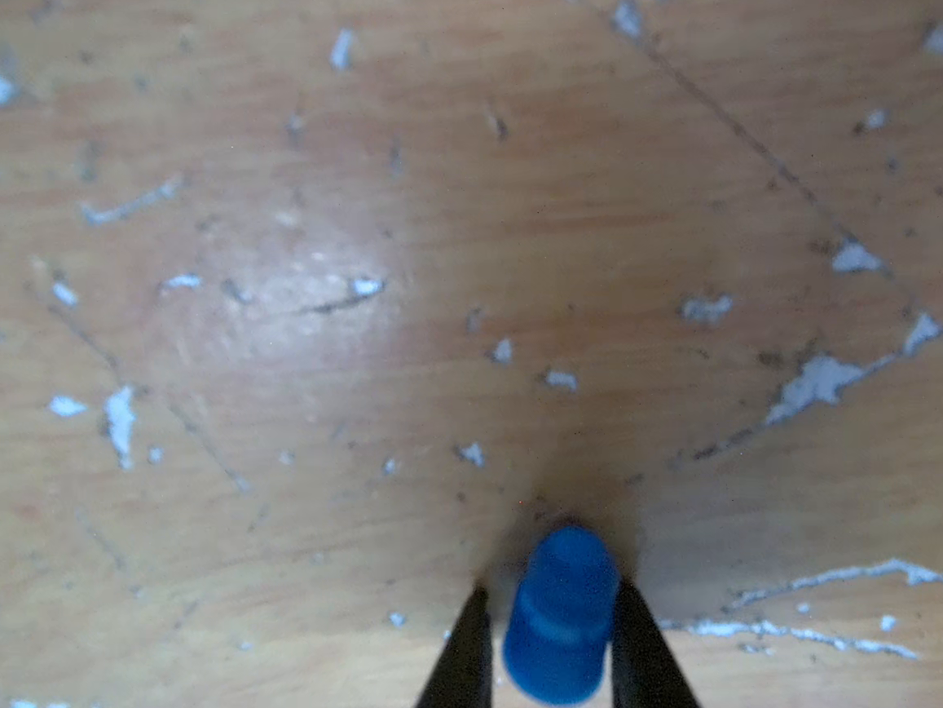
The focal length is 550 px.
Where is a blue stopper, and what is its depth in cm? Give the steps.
Position in the image: (566, 598)
Opposite edges: (514, 603), (612, 628)
Apparent size = sqrt((612 - 514)^2 + (628 - 603)^2) = 101 px
Actual size: about 1.5 cm
Distance from the camera = focal length * actual size / apparent size = 550 * 1.5 / 101 = 8.2 cm
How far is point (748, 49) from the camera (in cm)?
5.8
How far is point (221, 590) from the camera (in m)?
0.09
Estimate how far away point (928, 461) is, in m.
0.08
